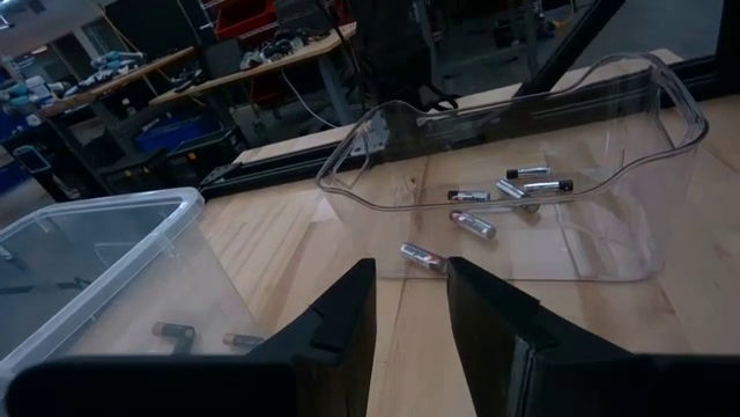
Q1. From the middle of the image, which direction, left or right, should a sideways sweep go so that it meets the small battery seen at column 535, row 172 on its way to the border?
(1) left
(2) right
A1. 2

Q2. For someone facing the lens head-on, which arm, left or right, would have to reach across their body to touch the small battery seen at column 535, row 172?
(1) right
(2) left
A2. 1

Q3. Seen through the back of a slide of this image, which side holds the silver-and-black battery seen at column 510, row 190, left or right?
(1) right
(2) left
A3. 2

